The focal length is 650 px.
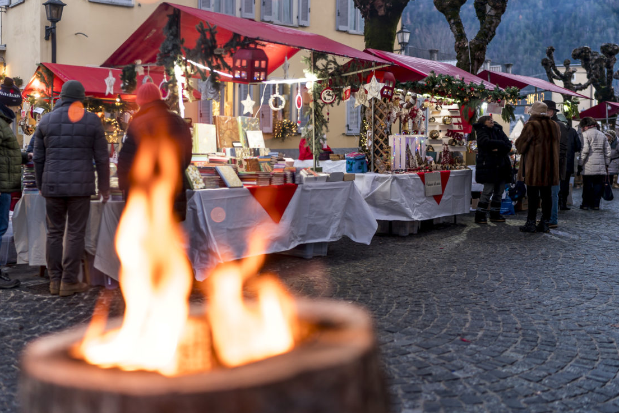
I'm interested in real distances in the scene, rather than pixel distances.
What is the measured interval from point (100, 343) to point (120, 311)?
136 inches

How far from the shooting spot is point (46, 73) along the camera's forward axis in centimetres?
1289

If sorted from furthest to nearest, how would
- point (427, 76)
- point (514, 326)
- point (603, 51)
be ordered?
1. point (603, 51)
2. point (427, 76)
3. point (514, 326)

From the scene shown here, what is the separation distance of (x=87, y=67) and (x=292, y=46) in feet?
26.6

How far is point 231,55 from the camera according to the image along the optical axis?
7200 mm

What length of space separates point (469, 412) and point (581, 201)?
477 inches

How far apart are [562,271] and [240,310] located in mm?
5431

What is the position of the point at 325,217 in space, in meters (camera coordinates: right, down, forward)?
(0.18, 0.13, 7.46)

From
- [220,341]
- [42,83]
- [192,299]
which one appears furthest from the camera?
[42,83]

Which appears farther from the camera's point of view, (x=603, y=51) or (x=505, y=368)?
(x=603, y=51)

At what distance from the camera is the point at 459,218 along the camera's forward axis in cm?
1139

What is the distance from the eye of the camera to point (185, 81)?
683 cm

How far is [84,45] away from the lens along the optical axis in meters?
15.4

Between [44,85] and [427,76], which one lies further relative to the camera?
[44,85]

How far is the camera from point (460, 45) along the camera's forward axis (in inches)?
655

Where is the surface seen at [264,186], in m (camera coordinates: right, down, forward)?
(-0.46, -0.21, 6.65)

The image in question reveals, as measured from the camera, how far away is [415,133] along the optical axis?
35.6 feet

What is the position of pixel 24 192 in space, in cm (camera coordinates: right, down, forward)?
(-260, -13, 589)

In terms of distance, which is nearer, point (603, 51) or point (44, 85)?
point (44, 85)

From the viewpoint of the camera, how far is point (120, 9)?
52.3ft

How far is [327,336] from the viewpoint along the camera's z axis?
164 centimetres

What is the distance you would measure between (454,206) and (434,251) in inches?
106

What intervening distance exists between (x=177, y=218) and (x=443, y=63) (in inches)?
356
